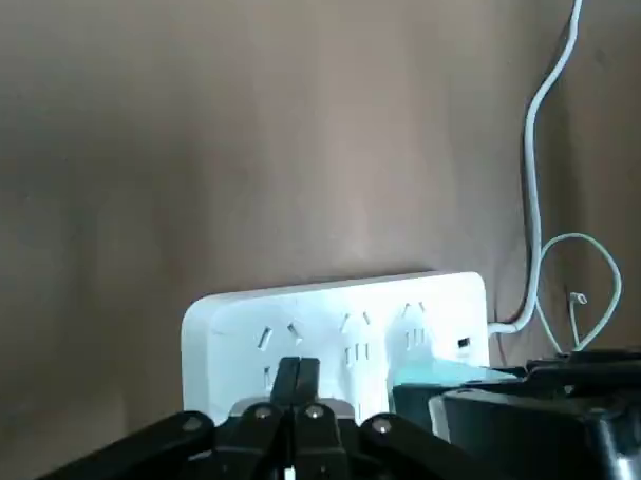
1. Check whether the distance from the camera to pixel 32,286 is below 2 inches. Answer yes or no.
no
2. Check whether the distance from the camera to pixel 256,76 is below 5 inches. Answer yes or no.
no
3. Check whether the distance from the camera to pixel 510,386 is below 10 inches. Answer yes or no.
yes
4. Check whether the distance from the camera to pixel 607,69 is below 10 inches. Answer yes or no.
no
